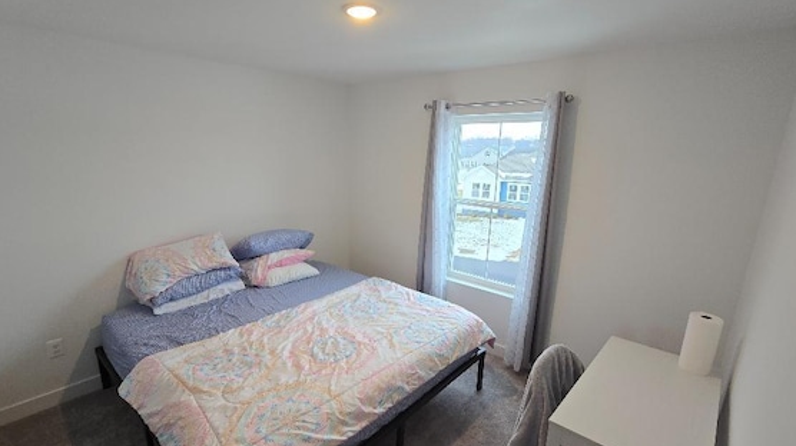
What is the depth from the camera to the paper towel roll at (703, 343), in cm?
178.7
